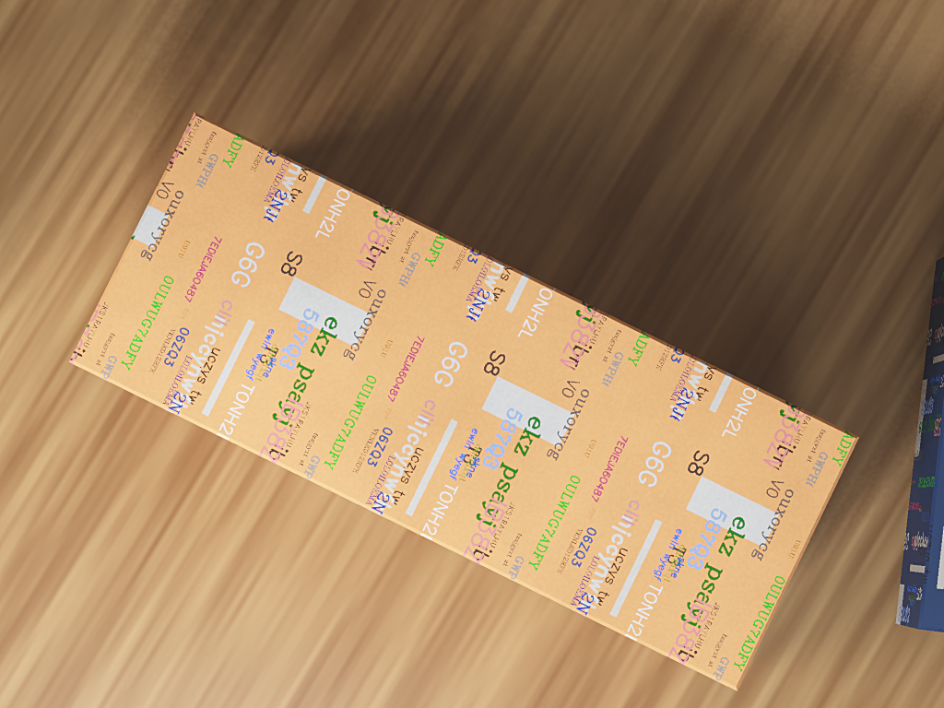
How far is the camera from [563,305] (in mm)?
577

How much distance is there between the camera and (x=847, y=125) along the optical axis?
2.226 feet

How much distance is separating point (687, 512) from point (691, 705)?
0.111m

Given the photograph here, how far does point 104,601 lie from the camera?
66.9cm

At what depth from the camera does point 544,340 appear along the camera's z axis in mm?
576

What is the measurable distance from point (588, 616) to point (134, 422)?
162mm

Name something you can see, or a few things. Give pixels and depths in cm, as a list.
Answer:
- box [465,400]: 57.5 cm

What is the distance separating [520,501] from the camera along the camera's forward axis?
0.574 m

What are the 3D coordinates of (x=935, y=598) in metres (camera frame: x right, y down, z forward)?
(0.120, 0.064, 0.635)

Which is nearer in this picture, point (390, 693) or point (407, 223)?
point (407, 223)

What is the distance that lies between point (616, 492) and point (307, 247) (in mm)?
93

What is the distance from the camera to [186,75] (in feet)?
2.227

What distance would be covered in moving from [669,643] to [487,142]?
17.0cm

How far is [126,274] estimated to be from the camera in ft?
1.894

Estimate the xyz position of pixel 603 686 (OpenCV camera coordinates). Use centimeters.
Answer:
(3.6, 9.1, 66.8)

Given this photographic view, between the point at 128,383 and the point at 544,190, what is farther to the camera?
the point at 544,190

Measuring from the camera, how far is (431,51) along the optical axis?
0.679 m
